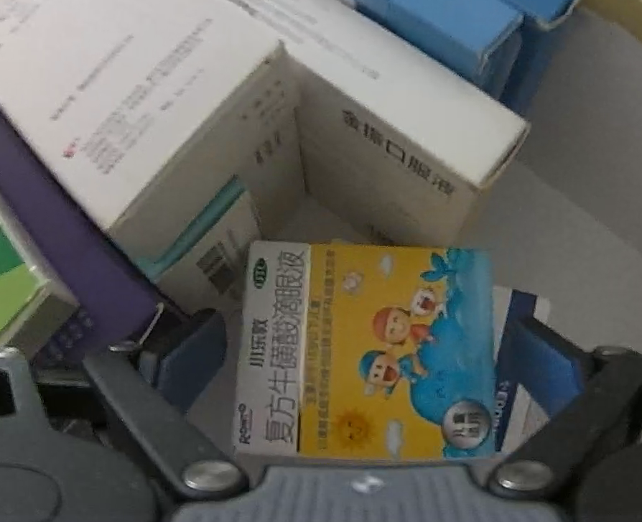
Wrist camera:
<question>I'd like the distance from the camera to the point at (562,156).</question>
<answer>8.2 inches</answer>
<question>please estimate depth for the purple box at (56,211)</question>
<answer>5.4 inches</answer>
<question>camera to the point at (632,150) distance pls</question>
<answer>6.9 inches</answer>
